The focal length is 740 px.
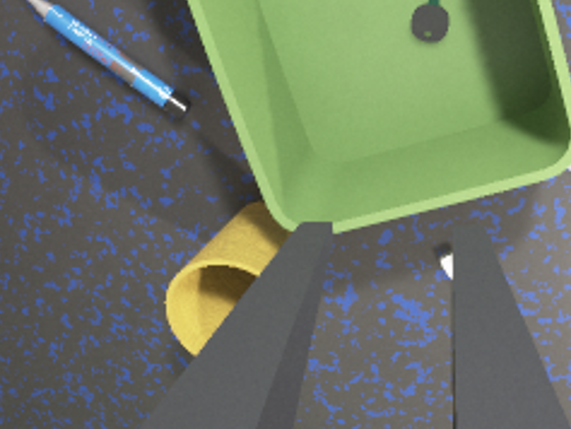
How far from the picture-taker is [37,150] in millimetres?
477

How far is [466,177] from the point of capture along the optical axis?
1.125ft

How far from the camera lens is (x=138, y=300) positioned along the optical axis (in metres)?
0.51

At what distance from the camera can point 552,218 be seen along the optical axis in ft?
1.36

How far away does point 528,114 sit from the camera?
15.20 inches

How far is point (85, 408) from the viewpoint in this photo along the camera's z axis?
22.68 inches

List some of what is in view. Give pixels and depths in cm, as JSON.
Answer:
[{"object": "cup", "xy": [222, 283], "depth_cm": 44.4}, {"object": "key", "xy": [432, 8], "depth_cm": 37.2}, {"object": "marker", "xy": [109, 56], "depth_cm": 42.1}]

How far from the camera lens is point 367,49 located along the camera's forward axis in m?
0.39
